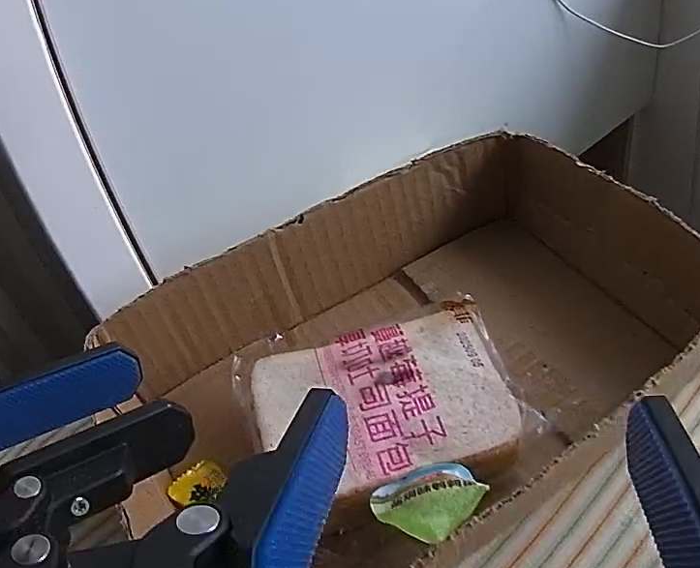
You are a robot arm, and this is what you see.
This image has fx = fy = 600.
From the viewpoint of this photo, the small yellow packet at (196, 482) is 254 mm away.
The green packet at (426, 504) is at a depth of 178 mm.
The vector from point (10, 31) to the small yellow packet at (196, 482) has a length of 217 mm.
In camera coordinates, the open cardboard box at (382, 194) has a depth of 310 mm.
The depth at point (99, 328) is 266 mm.
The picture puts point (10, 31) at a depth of 223 mm.
